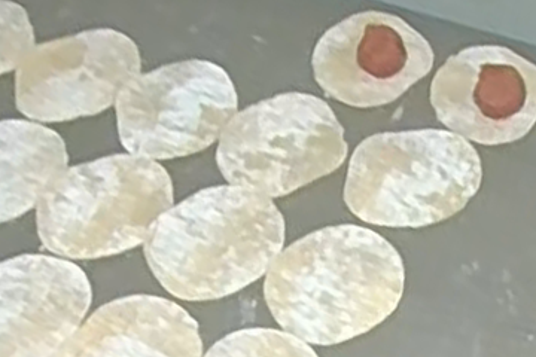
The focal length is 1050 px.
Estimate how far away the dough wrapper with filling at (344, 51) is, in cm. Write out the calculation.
Edge pixels: (310, 59), (434, 59)
Actual size ~ 8.4 cm
Size in the image = 434 - 310 = 124 px
Depth = focal length * actual size / size in the image = 1050 * 8.4 / 124 = 71.1 cm
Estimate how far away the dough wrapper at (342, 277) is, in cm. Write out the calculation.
Edge pixels: (263, 285), (404, 285)
Actual size ~ 8.3 cm
Size in the image = 404 - 263 = 141 px
Depth = focal length * actual size / size in the image = 1050 * 8.3 / 141 = 61.8 cm
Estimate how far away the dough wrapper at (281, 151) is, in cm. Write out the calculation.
Edge pixels: (221, 174), (336, 116)
Actual size ~ 8.3 cm
Size in the image = sqrt((336 - 221)**2 + (174 - 116)**2) = 129 px
Depth = focal length * actual size / size in the image = 1050 * 8.3 / 129 = 67.6 cm
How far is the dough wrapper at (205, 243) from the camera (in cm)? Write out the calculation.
Edge pixels: (143, 243), (284, 243)
Actual size ~ 8.6 cm
Size in the image = 284 - 143 = 141 px
Depth = focal length * actual size / size in the image = 1050 * 8.6 / 141 = 64.0 cm
